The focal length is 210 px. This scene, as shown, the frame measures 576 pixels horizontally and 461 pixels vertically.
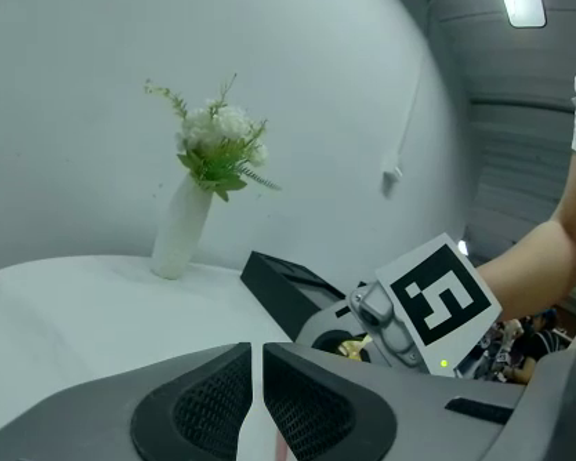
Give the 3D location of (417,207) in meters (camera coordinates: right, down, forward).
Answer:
(0.747, -0.134, 1.143)

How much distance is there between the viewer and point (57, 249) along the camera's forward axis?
29.4 centimetres

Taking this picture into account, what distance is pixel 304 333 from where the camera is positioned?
0.641 ft

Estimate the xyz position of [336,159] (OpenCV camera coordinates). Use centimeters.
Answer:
(16.3, -23.5, 68.6)

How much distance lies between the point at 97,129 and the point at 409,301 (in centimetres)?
56.3

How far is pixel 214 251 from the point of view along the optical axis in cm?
52.9

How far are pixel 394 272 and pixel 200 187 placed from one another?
29.9cm

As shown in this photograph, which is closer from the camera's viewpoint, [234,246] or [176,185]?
[176,185]

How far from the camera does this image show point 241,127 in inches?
9.85

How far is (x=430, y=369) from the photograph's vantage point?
0.116m

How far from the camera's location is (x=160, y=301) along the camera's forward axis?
0.262m

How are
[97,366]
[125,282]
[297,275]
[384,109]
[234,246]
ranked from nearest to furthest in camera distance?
[97,366] < [125,282] < [297,275] < [234,246] < [384,109]

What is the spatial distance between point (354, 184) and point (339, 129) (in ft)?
0.682

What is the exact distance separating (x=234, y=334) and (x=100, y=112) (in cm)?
50.4

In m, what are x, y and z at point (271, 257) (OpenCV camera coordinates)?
(-0.043, 0.071, 0.544)

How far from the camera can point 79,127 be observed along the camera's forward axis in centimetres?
27.6

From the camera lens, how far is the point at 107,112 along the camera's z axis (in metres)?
0.302

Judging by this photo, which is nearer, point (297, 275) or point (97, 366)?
point (97, 366)

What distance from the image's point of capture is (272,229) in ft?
2.031

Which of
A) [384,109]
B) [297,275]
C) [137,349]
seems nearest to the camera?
[137,349]

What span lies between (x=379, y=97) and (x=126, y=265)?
964 millimetres

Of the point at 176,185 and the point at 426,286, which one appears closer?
the point at 426,286

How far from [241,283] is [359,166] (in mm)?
593
